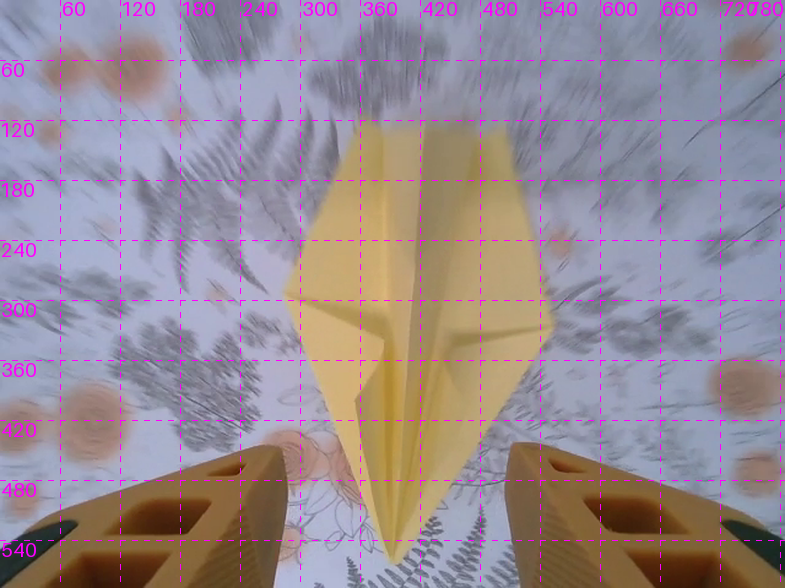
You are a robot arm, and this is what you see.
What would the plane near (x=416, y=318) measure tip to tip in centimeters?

17.5

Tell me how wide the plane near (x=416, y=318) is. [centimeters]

11.5

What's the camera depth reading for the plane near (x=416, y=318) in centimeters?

21.3

